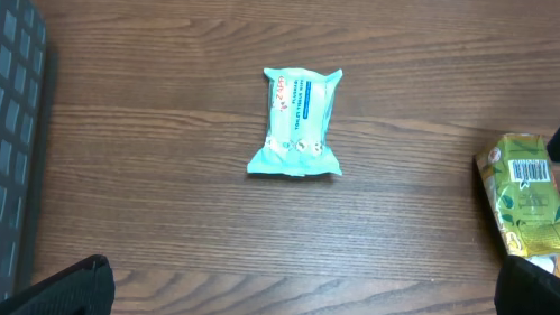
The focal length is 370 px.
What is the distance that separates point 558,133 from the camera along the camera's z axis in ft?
0.80

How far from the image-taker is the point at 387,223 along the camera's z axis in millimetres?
341

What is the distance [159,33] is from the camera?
42.8 centimetres

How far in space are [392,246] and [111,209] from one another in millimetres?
264

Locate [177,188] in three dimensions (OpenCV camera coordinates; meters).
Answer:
(-0.098, 0.030, 0.357)

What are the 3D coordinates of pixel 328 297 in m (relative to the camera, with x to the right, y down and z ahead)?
(0.042, 0.122, 0.318)

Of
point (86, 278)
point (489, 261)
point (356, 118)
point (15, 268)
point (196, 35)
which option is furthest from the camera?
point (196, 35)

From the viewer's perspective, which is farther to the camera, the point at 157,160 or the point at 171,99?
the point at 171,99

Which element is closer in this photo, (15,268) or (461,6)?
(15,268)

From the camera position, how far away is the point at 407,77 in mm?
401

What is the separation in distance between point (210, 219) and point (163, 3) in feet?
0.90

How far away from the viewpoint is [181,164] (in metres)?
0.37

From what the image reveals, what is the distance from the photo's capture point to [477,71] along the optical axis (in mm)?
404

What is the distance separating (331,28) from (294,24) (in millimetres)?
45

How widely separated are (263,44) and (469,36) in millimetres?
249

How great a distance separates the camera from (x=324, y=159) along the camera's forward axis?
13.24 inches

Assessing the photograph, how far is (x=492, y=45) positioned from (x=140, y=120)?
0.41 meters

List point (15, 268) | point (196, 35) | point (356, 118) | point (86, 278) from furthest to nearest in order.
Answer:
1. point (196, 35)
2. point (356, 118)
3. point (15, 268)
4. point (86, 278)

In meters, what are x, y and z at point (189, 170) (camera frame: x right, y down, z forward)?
(-0.089, 0.013, 0.364)

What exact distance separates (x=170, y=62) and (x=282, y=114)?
15.4 centimetres

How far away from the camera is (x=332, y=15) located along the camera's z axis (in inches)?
17.18

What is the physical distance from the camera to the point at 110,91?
0.40 meters

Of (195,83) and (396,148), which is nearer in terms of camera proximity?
(396,148)
